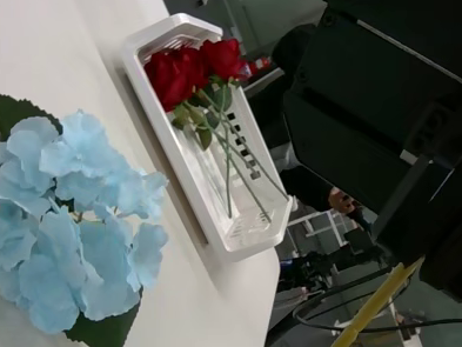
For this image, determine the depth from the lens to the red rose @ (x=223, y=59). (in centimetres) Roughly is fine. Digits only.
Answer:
75
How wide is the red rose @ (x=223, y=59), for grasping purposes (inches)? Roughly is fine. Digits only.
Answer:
2
